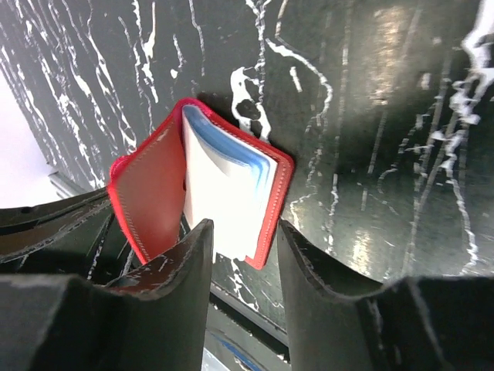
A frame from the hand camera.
| the wallet horizontal side vs hand | Left. |
| the wallet depth from viewpoint | 0.172 meters. |
